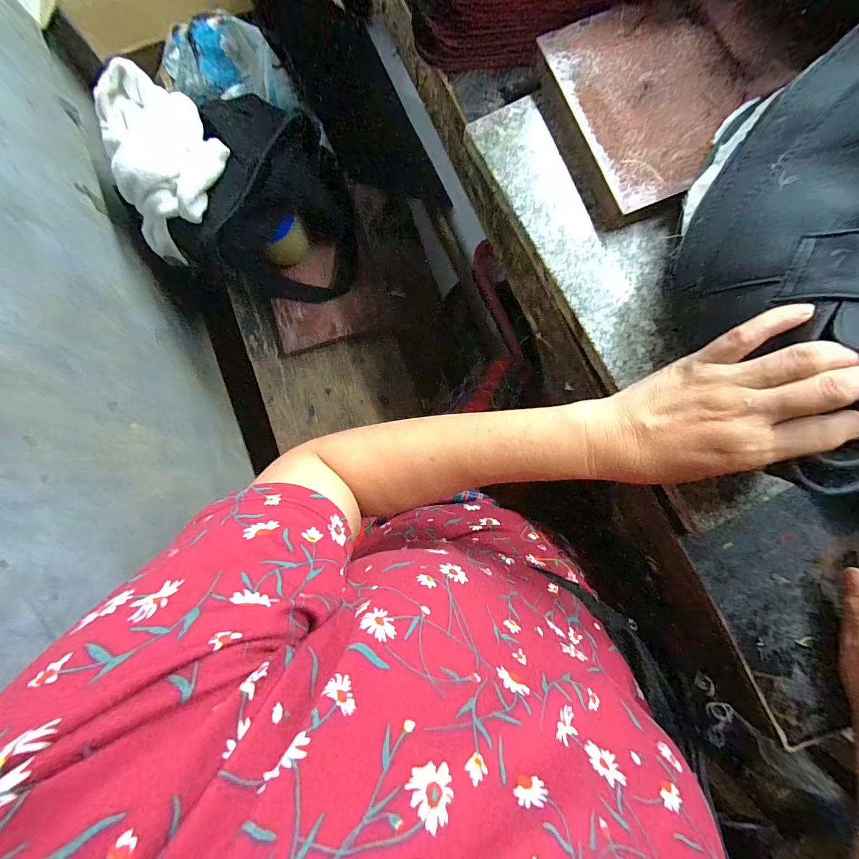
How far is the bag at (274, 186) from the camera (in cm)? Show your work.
Edges: (262, 100), (263, 295)
Actual span ≈ 28.0 cm
Apparent span = √((263 − 262)² + (295 − 100)²) = 195 px
Focal length ≈ 380 px
Depth = focal length × actual span ÷ apparent span = 380 × 28.0 ÷ 195 = 54.6 cm
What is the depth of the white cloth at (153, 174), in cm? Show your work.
Edges: (113, 58), (202, 222)
Actual span ≈ 25.8 cm
Apparent span = √((202 − 113)² + (222 − 58)²) = 187 px
Depth = focal length × actual span ÷ apparent span = 380 × 25.8 ÷ 187 = 52.4 cm
